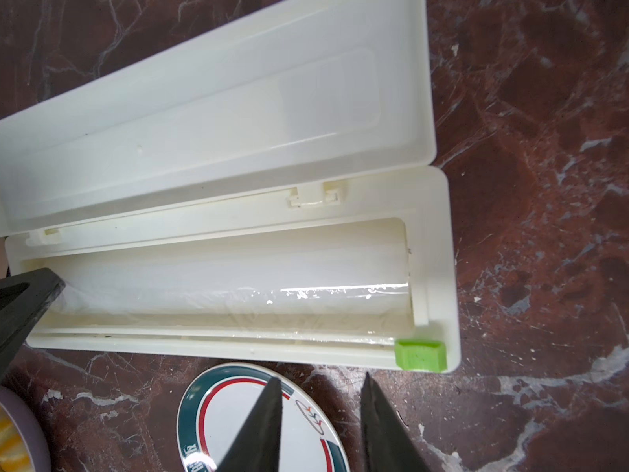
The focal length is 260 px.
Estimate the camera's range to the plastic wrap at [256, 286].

It's roughly 159 mm from the lens.

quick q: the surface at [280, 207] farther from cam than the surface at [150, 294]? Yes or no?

no

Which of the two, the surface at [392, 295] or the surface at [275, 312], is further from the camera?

It would be the surface at [275, 312].

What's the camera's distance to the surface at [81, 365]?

About 344 mm from the camera.

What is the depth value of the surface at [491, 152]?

173 mm from the camera.

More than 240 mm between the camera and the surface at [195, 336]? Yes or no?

no

